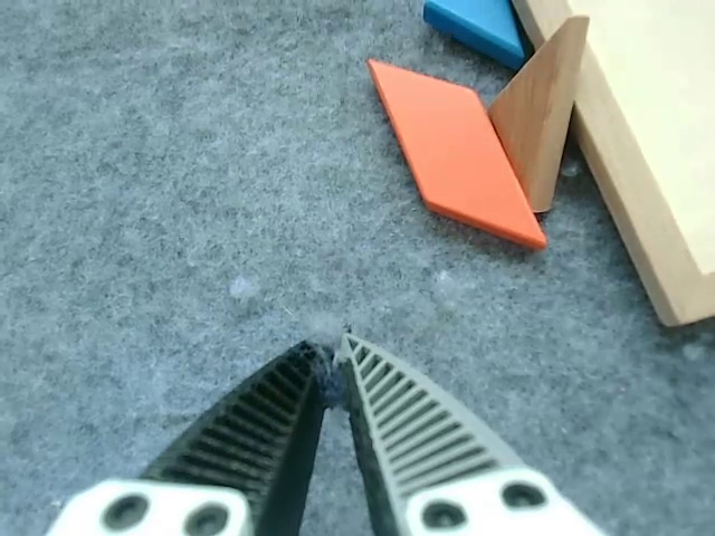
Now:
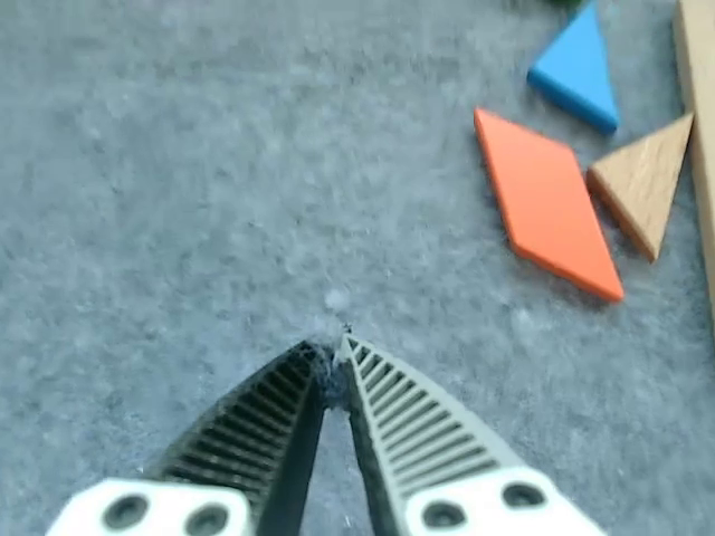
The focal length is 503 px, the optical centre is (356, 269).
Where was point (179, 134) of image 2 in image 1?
[56, 129]
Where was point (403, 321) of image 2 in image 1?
[320, 300]
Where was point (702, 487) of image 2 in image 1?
[650, 433]
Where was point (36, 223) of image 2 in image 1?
out of view
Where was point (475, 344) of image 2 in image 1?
[398, 314]
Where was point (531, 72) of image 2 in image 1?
[426, 9]
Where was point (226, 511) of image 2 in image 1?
on the gripper
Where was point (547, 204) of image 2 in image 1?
[455, 153]
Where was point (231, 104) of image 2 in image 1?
[109, 88]
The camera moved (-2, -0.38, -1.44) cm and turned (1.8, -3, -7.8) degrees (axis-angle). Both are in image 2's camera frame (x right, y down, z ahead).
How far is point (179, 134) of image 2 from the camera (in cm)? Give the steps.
Match in image 1: (56, 129)
Lens distortion: small
With the camera's turn undone = (56, 129) rotated by (-1.8, 3, 7.8) degrees = (113, 113)
Shift in x = 113 - 179 = -66 px
Pixels from centre = 113 - 356 = -243 px
Depth = (focal length * move right - pixels from centre * move ahead) / shift = (503 * (-2) - (-243) * (-1.44)) / (-66) = (-1006 - 349.92) / (-66) = -1355.92 / (-66) = 20.5 cm
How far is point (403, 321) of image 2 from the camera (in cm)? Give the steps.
Match in image 1: (320, 300)
Lens distortion: small
With the camera's turn undone = (320, 300) rotated by (-1.8, 3, 7.8) degrees = (341, 312)
Shift in x = 341 - 403 = -62 px
Pixels from centre = 341 - 356 = -15 px
Depth = (focal length * move right - pixels from centre * move ahead) / shift = (503 * (-2) - (-15) * (-1.44)) / (-62) = (-1006 - 21.6) / (-62) = -1027.6 / (-62) = 16.6 cm
